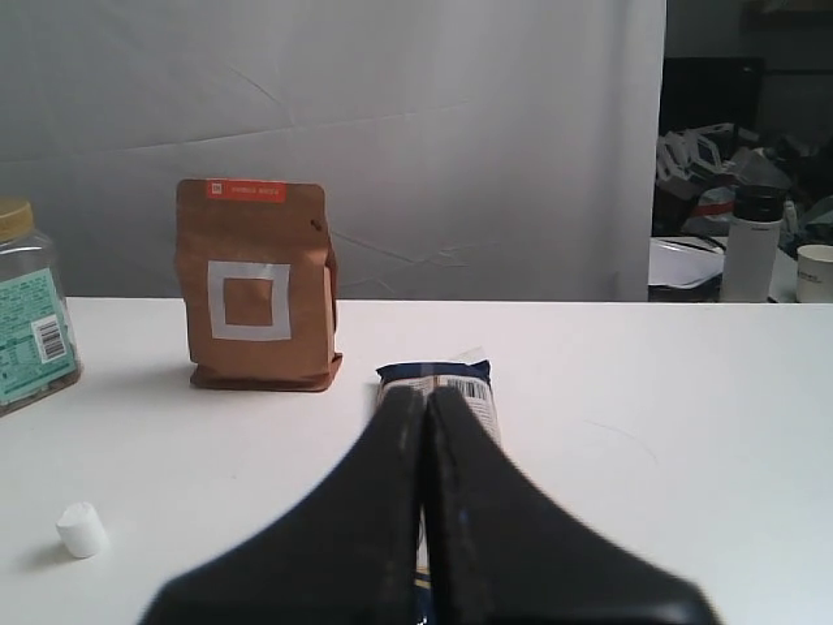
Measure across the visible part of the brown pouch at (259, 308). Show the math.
Physical size ≈ 18.6 cm
Endpoints: (259, 181), (259, 388)
Size in pixels = 388 - 181 = 207 px
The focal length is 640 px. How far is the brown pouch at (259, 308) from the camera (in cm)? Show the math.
Depth = focal length · physical size / size in pixels = 640 · 18.6 / 207 = 57.5 cm
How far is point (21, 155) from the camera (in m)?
0.963
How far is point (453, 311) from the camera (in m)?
0.717
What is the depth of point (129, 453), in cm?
49.4
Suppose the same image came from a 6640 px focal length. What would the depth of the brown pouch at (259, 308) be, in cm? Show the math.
Depth = focal length · physical size / size in pixels = 6640 · 18.6 / 207 = 596.6 cm
